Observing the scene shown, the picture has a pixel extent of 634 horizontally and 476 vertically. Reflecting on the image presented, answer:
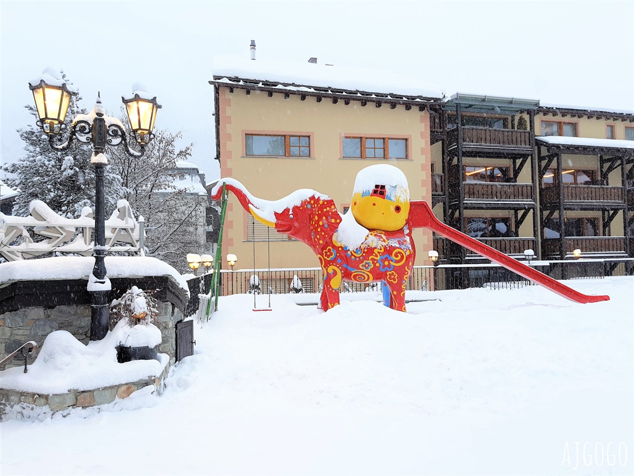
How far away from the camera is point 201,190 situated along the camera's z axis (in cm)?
3494

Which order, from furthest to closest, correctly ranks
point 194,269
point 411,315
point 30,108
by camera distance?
1. point 30,108
2. point 194,269
3. point 411,315

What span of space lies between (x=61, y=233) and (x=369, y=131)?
493 inches

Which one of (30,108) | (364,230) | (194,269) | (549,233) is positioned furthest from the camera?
(549,233)

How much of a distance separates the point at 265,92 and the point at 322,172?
12.1ft

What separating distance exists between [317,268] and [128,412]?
419 inches

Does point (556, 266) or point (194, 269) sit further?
point (556, 266)

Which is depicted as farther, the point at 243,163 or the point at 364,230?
the point at 243,163

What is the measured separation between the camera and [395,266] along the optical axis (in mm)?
9031

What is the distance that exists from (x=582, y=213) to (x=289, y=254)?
54.9 ft

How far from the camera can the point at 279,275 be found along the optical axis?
15.1m

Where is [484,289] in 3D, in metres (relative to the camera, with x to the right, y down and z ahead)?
(5.80, 1.77, 14.64)

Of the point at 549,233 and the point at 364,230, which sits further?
the point at 549,233

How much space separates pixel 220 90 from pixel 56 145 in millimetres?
10953

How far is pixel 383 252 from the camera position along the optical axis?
898cm

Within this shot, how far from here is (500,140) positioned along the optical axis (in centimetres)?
1933

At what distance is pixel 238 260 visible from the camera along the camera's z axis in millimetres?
15234

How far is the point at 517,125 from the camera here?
66.2 feet

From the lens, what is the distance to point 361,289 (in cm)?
1599

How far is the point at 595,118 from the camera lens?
22.4 m

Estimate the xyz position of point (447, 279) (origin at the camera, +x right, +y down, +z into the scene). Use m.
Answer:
(5.43, 1.73, 17.59)

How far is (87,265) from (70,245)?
2.38 meters

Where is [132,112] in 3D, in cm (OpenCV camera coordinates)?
(-242, -164, 554)
